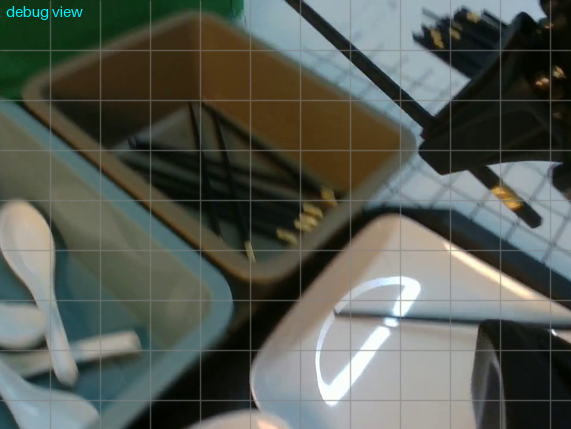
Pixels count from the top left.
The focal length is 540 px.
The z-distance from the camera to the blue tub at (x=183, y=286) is 38.5 cm.
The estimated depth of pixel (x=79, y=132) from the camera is 45.6 cm.
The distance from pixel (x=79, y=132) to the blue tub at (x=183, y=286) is 16.9 cm.
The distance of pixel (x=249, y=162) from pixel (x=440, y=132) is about 33.8 cm.
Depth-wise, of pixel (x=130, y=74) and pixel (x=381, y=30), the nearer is pixel (x=130, y=74).
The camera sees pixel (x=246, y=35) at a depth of 57.7 cm.
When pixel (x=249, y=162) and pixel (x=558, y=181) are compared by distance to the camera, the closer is pixel (x=558, y=181).
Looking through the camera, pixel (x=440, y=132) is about 26.1 cm away.
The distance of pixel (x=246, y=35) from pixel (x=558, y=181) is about 44.8 cm.
